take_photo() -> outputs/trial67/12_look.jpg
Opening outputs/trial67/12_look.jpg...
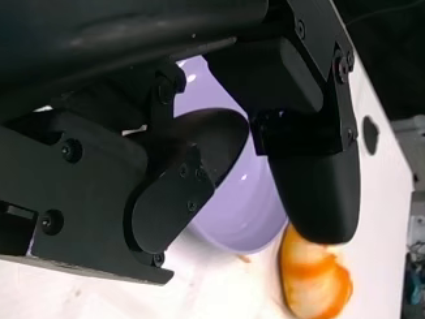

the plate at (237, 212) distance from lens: 17 in.
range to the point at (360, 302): 25 in.
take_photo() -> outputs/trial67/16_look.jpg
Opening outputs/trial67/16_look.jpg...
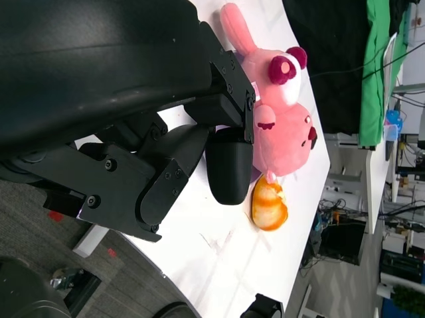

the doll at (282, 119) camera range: 14 in.
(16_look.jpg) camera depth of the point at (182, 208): 13 in.
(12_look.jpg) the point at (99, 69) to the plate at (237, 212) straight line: 15 in.
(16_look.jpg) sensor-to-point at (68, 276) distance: 34 in.
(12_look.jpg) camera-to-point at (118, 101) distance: 5 in.
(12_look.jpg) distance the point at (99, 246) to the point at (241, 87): 2 in.
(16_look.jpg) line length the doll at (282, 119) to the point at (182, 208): 7 in.
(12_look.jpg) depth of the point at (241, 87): 5 in.
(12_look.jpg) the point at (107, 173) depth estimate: 4 in.
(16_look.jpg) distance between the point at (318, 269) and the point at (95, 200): 134 in.
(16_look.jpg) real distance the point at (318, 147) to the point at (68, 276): 35 in.
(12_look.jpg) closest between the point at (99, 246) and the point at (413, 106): The point at (99, 246).
